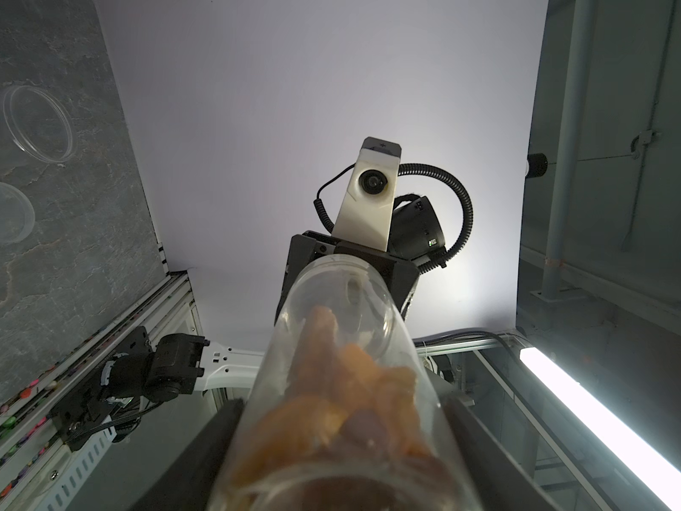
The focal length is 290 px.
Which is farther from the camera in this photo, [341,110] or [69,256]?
[341,110]

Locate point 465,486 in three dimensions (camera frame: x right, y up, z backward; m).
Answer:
(0.028, -0.048, -0.065)

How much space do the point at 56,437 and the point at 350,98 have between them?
2.375ft

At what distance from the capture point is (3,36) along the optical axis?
33.3cm

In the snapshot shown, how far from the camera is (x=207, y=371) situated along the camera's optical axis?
431 millimetres

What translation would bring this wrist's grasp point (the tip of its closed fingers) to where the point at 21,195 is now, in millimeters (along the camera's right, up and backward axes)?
(-376, 116, -234)

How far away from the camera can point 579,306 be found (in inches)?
91.80

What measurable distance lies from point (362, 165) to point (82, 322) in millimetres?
469

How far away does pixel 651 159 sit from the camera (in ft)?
6.73

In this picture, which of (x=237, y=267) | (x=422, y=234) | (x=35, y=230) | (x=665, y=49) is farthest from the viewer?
(x=665, y=49)

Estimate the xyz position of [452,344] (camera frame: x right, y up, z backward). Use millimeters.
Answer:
(312, -231, -809)

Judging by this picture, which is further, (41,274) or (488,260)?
(488,260)

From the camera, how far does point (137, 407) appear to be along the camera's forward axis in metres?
0.48

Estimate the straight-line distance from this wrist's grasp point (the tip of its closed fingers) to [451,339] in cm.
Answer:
80.9

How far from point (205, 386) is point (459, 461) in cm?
44.7

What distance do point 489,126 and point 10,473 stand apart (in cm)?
95.0

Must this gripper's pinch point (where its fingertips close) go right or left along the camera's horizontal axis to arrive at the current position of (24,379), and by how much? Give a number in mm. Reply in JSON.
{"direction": "left", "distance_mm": 364}

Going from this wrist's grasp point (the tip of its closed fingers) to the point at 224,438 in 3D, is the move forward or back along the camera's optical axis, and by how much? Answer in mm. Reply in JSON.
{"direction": "back", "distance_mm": 20}

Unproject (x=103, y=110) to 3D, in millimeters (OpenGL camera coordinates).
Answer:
(-413, 236, -487)

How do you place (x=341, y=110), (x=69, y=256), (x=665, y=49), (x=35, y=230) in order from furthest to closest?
(x=665, y=49) > (x=341, y=110) > (x=69, y=256) > (x=35, y=230)

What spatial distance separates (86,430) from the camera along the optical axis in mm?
384

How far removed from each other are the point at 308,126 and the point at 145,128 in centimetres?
35.0

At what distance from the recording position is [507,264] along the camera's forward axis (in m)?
0.79

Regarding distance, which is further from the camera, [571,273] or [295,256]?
[571,273]

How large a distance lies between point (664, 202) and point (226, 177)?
283.4 cm

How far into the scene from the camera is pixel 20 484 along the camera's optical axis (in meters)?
0.31

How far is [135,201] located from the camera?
550mm
